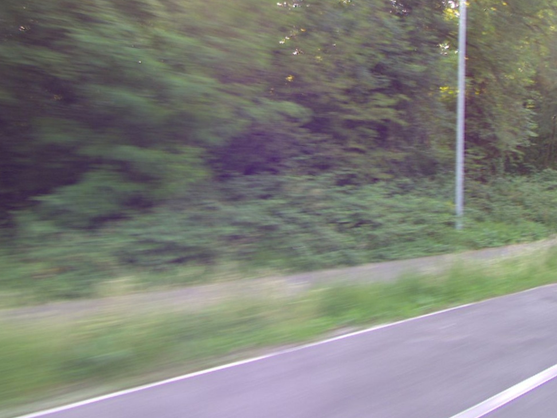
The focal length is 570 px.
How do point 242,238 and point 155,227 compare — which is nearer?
point 155,227

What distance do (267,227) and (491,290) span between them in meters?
4.55

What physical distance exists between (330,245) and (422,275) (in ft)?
12.1

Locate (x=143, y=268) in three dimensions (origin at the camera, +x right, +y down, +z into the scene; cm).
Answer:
(-228, 96, 942)

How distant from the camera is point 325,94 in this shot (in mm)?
16638

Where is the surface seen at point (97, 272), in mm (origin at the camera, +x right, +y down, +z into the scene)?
(-2789, 936, 8560)

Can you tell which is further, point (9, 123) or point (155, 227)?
point (9, 123)

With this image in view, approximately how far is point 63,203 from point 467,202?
15.4 metres

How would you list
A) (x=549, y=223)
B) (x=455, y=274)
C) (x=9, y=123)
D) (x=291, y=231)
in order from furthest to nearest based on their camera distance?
(x=549, y=223)
(x=9, y=123)
(x=291, y=231)
(x=455, y=274)

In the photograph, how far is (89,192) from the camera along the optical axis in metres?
9.98

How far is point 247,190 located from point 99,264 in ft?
14.9

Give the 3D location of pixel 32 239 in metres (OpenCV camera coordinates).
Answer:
(-4.40, 0.53, 9.87)

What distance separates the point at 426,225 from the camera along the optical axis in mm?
14695

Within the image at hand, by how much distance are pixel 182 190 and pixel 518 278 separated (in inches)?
263

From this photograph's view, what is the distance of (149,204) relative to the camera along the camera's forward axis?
11.2m

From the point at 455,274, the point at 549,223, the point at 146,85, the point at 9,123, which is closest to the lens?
the point at 455,274

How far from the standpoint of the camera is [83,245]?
8.84 m

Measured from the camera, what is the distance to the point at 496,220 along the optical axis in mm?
19405

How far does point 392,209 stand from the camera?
16.0 metres

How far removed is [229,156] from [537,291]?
33.9 feet

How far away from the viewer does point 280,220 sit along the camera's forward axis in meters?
11.8

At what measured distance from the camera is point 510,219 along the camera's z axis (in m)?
20.4

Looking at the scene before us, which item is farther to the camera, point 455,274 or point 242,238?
point 242,238
